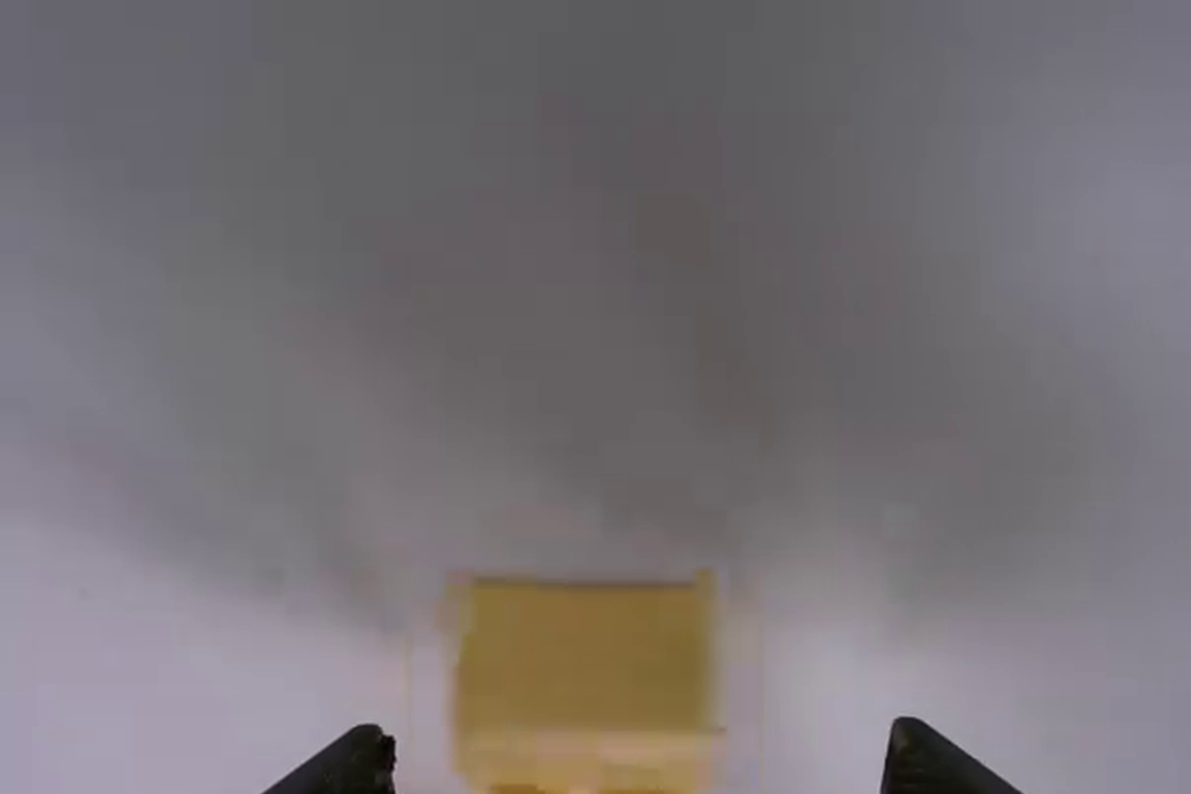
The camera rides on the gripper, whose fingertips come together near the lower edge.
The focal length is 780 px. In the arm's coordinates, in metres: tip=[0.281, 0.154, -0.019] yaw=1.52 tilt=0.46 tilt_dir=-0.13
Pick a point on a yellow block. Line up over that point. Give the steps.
Yellow block: at (581, 664)
Where the gripper would land: (640, 763)
Offset right in the image: about -0.007 m
Offset up in the image: about 0.008 m
Image right, in the arm's axes = (cos(yaw), sin(yaw)) = (cos(1.52), sin(1.52)) = (0.051, 0.999)
Image up, in the arm's axes = (-sin(yaw), cos(yaw)) = (-0.999, 0.051)
Move = offset right * image right + offset up * image up = -0.007 * (0.051, 0.999) + 0.008 * (-0.999, 0.051) = (-0.008, -0.007) m
New position = tip + move = (0.281, 0.154) + (-0.008, -0.007) = (0.273, 0.147) m
Length of the move = sqrt((-0.008)^2 + (-0.007)^2) = 0.011 m
Lined up to begin with (within 0.02 m)? 0.011 < 0.02, so yes
